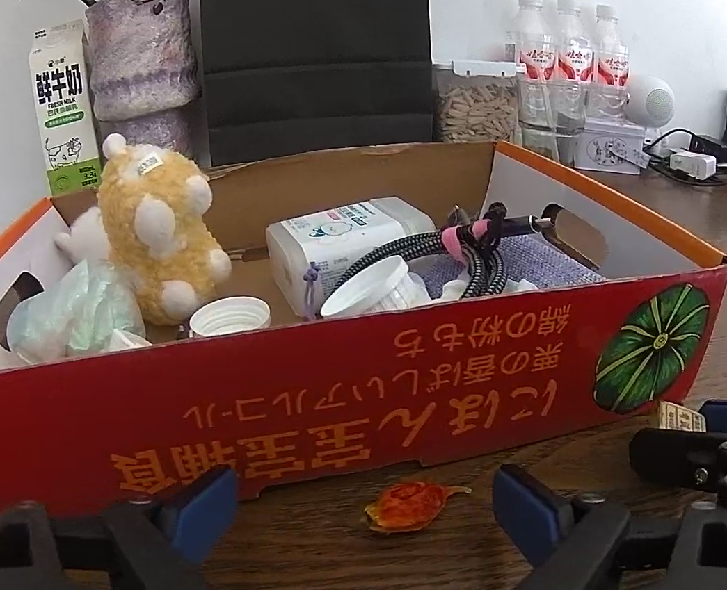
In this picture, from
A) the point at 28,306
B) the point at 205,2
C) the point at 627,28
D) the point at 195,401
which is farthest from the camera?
the point at 627,28

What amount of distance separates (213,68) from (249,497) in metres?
0.502

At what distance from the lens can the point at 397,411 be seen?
0.532 feet

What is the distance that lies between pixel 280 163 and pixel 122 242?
13.6cm

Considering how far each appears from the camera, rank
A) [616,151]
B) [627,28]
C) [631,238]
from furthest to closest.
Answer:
[627,28]
[616,151]
[631,238]

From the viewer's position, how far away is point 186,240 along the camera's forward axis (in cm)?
25.5

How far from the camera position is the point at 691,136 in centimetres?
69.7

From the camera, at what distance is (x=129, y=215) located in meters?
0.224

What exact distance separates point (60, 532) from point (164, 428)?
0.065 meters

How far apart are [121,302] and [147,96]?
40.2 cm

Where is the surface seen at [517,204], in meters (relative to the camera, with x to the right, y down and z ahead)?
(0.106, -0.064, 0.344)

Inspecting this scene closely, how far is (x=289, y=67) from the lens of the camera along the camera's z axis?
53.9 centimetres

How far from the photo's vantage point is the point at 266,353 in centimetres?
14.0

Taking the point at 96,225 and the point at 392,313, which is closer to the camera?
the point at 392,313

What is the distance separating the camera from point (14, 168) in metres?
0.640

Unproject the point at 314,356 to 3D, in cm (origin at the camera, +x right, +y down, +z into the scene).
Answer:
(-1.4, 1.7, 14.4)

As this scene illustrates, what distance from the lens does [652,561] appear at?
79mm

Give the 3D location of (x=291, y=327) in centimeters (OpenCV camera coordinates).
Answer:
(-1.9, 0.9, 13.8)

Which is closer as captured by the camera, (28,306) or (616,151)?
(28,306)

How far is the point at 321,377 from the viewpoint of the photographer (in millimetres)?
148

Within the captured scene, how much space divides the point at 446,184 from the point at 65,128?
0.476m

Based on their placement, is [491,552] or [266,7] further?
[266,7]

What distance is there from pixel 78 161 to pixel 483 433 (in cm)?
59.9
